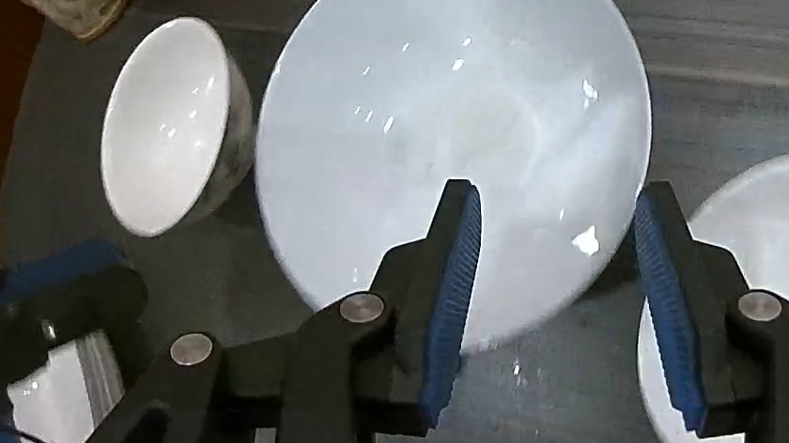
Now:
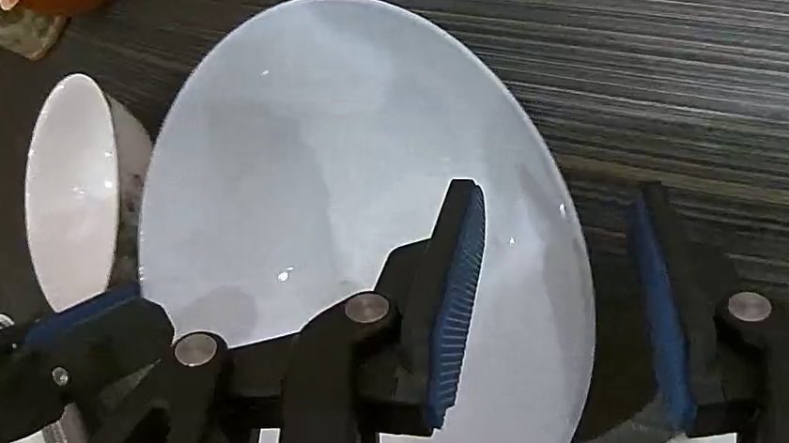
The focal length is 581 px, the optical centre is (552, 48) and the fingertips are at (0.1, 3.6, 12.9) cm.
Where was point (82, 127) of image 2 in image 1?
[175, 69]
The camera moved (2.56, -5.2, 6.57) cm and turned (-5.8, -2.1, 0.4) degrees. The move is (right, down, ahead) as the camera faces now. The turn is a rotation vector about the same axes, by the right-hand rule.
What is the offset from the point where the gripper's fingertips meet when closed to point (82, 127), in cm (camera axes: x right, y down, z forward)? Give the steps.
Match in image 1: (175, 69)
Lens distortion: too large to triangulate
Depth ≈ 20.4 cm
Right of the camera ≈ -22.0 cm
Down from the camera ≈ 3.7 cm
From the fingertips = (right, down, depth) - fingertips = (-22.0, 3.7, 20.4) - (0.1, 3.6, 12.9) = (-22.1, 0.1, 7.5) cm
Between the fingers? no
